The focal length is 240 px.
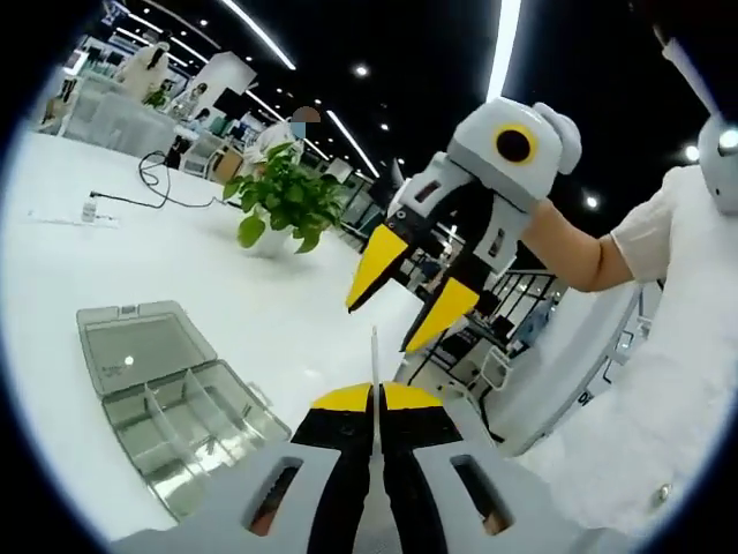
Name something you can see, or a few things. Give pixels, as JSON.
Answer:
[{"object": "open clear plastic box", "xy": [219, 433]}, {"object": "thin clear divider", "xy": [374, 359]}]

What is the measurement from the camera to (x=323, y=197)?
25.26 inches

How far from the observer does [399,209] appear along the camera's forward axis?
14.4cm

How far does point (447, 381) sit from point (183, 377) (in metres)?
2.887

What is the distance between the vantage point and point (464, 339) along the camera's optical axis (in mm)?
2784

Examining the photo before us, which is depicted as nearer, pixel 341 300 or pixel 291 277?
pixel 291 277

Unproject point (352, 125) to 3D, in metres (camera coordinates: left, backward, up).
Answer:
(0.492, -4.525, 3.258)

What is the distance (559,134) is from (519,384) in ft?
8.509

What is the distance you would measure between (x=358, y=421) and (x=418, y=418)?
2.1 centimetres

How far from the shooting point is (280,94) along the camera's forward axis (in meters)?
4.079

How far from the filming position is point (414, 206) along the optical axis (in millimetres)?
146

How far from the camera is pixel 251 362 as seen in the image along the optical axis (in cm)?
31.1

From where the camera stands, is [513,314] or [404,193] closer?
[404,193]

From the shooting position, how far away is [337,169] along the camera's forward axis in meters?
5.234

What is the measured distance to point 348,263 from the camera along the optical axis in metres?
1.335

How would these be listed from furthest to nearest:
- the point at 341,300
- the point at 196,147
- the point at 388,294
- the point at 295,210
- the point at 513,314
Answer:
the point at 513,314 > the point at 196,147 > the point at 388,294 > the point at 341,300 > the point at 295,210

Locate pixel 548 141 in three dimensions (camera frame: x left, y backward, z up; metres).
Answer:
(-0.105, -0.102, 0.081)

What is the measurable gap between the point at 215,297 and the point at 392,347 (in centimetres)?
50.0
